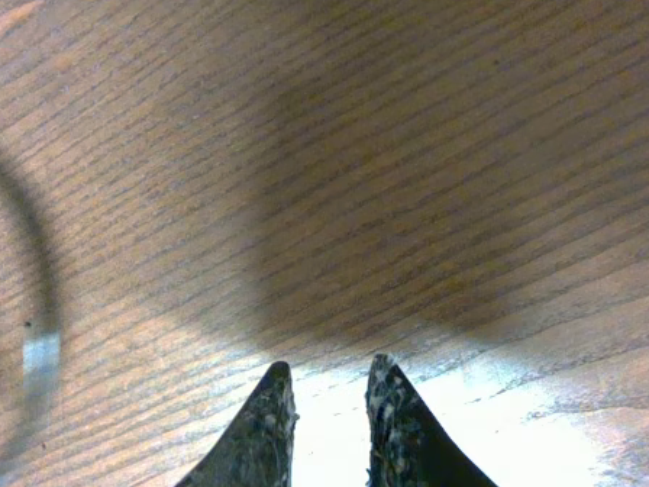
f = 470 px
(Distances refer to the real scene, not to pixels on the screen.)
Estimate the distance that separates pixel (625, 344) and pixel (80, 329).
~0.151 m
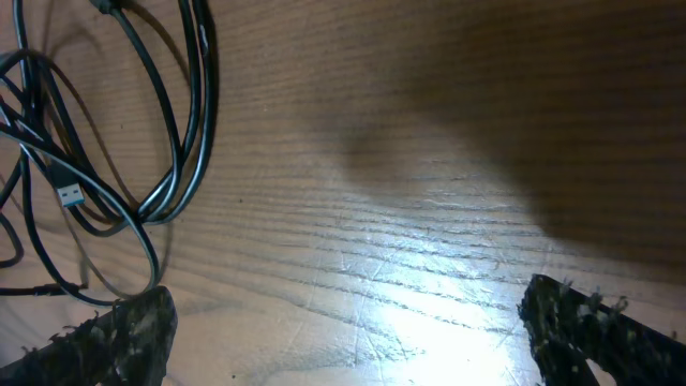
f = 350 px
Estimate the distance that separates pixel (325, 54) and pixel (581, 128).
~0.094 m
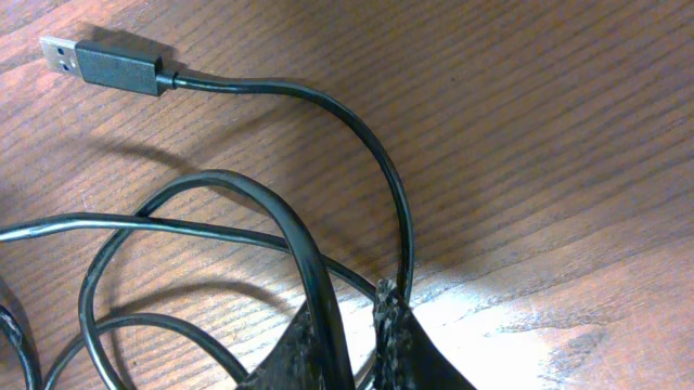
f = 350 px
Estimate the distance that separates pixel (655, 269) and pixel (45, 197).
~0.233 m
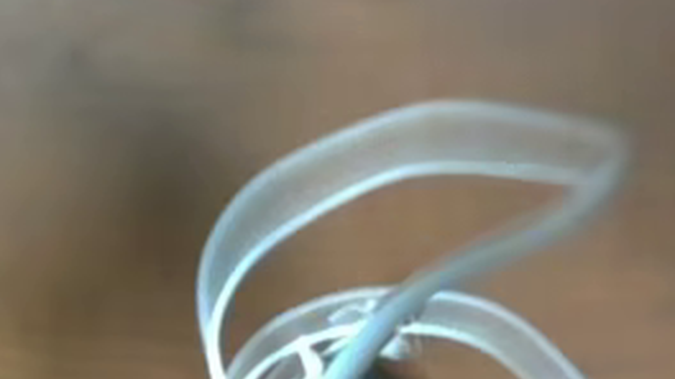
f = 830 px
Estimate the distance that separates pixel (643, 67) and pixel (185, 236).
~0.211 m
